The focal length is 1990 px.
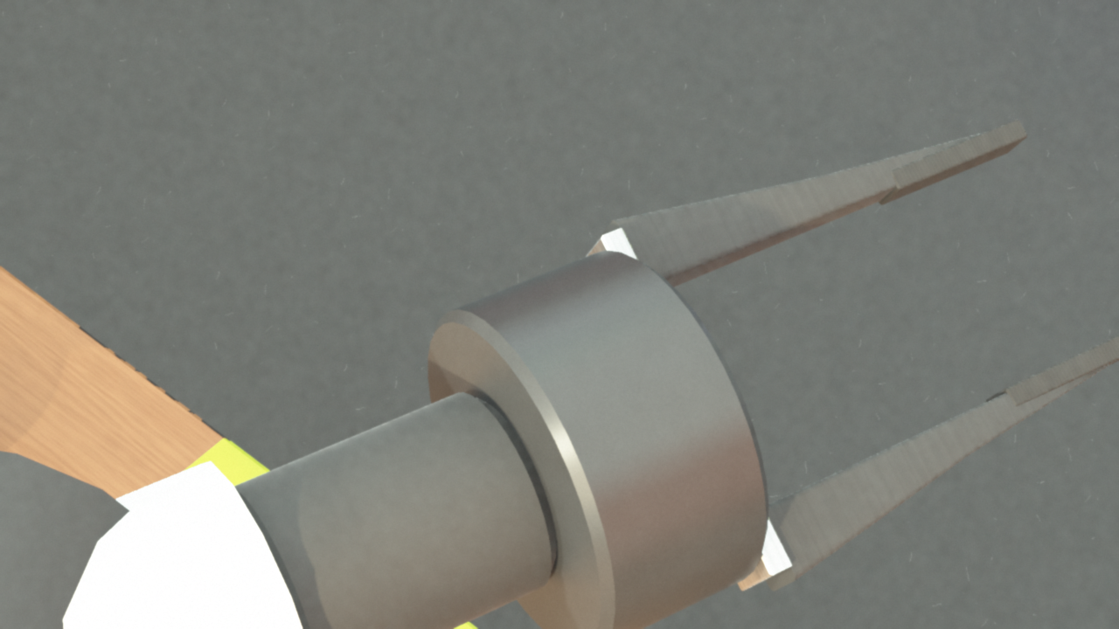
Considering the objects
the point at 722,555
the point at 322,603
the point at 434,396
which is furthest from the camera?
the point at 434,396

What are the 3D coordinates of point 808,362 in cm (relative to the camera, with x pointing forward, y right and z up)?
(168.8, 21.1, -4.1)

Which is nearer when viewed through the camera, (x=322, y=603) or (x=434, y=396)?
(x=322, y=603)

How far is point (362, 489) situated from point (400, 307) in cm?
131.0

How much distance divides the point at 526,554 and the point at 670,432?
0.041m

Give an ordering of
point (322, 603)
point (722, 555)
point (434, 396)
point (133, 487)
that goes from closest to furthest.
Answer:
point (322, 603)
point (722, 555)
point (434, 396)
point (133, 487)

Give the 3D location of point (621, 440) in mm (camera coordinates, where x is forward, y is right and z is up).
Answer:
(407, 13, -26)

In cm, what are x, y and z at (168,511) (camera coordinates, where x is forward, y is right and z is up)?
(39.5, -7.8, -3.9)

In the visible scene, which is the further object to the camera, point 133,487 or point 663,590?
point 133,487

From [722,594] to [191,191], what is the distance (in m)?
0.623

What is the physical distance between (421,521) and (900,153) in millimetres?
1502

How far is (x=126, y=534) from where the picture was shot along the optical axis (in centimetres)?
39.0

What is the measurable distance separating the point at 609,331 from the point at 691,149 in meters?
1.447

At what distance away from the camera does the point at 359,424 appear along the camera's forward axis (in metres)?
1.630

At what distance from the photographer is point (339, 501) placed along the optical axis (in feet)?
1.334

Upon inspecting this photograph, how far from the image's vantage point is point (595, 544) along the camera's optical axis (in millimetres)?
407

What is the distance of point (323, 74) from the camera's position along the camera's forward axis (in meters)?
1.905

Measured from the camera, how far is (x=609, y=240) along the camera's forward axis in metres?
0.455

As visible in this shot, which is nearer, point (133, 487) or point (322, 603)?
point (322, 603)

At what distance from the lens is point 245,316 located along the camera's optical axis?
170.3 cm

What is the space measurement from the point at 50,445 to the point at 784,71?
132.9 cm

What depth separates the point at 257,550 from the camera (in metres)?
0.390

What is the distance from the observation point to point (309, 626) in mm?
399
